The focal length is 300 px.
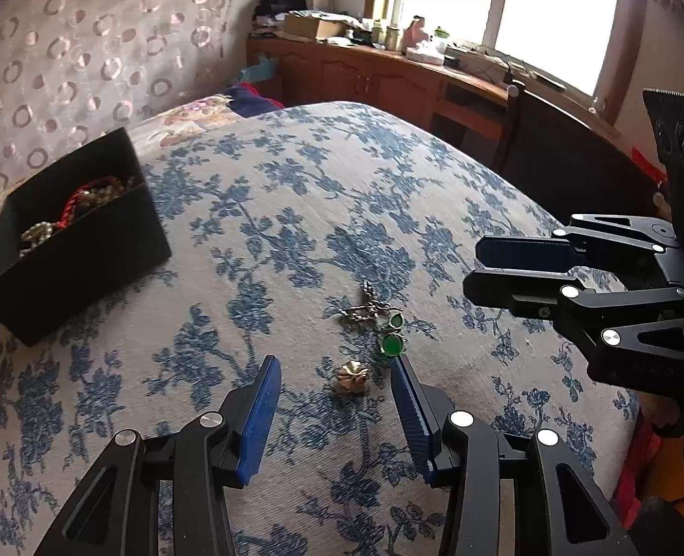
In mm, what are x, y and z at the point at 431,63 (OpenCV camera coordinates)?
(409, -985, 1067)

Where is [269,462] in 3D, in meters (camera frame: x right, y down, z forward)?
(-0.030, 0.076, 0.105)

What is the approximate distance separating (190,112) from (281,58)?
2.780 feet

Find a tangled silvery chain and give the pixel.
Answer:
(368, 309)

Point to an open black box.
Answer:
[75, 244]

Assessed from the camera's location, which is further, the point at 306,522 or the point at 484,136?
the point at 484,136

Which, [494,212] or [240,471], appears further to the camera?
[494,212]

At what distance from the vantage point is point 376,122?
33.7 centimetres

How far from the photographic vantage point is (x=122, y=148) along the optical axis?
0.587ft

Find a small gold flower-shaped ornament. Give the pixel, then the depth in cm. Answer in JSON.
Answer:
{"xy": [351, 378], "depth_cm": 12.9}

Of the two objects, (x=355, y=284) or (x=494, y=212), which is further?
(x=494, y=212)

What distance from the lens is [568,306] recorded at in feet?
0.295

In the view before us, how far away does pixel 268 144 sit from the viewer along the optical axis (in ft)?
0.884

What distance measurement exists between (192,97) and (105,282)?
2.085 meters

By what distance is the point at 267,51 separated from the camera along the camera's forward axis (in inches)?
59.45

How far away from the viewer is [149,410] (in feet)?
0.356

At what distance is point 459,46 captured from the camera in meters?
1.160

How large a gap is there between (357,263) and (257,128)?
0.219 metres

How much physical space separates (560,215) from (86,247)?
2.732 feet

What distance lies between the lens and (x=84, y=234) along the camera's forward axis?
11.0cm
